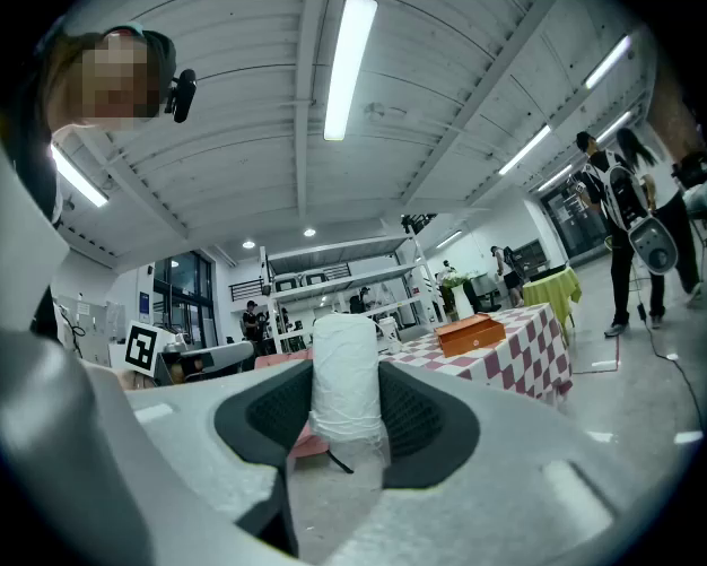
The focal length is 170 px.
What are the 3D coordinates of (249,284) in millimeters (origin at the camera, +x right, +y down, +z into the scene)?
(-4802, 70, 7116)

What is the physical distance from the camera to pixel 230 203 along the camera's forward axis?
1995mm

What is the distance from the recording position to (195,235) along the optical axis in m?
2.092

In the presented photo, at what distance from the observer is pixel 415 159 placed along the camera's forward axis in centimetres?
220.6

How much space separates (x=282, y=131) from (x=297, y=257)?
1413mm

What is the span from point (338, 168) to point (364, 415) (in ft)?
8.530

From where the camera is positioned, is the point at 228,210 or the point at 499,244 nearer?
the point at 228,210

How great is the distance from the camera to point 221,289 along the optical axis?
21.310 feet

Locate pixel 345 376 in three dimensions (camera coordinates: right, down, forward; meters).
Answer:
(-0.004, 0.049, 0.082)

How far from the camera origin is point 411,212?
3270mm

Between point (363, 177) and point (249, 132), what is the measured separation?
169.1 centimetres

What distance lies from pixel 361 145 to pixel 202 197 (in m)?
2.195

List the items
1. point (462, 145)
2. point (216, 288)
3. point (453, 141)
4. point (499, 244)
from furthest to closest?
point (216, 288)
point (499, 244)
point (462, 145)
point (453, 141)

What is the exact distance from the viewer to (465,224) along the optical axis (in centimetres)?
465.0

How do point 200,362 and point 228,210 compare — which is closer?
point 200,362

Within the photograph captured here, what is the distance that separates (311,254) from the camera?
2040 mm

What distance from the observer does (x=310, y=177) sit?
6.889 feet
